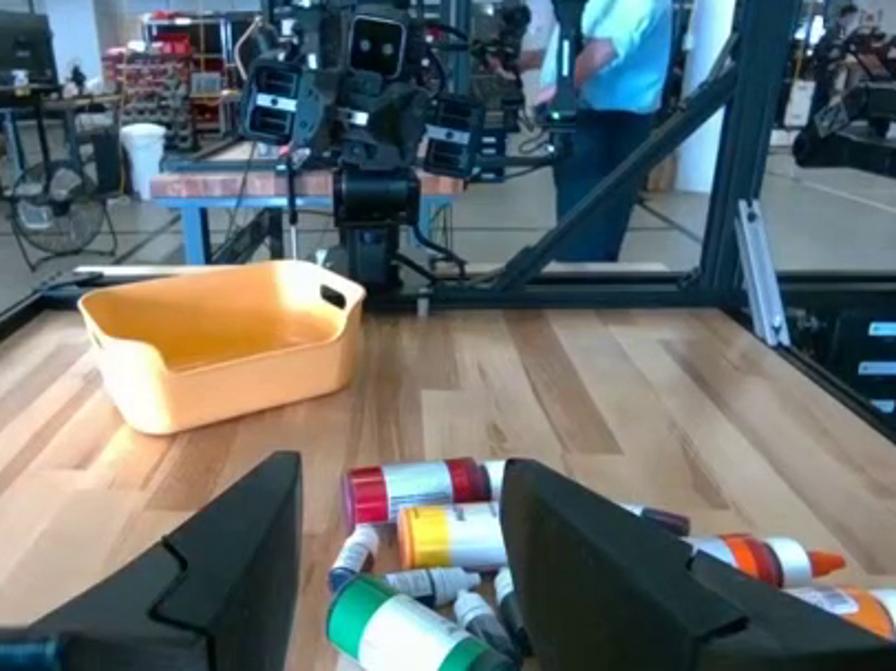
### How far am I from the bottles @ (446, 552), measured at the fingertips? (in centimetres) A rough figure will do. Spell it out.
twenty-five centimetres

